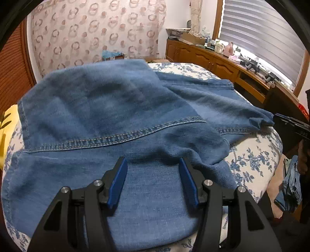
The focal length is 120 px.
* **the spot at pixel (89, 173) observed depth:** 101 mm
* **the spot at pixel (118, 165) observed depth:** 96 mm
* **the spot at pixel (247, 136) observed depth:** 186 mm
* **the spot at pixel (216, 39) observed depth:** 1293 mm
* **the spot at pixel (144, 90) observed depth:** 149 mm
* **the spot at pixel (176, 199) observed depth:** 93 mm
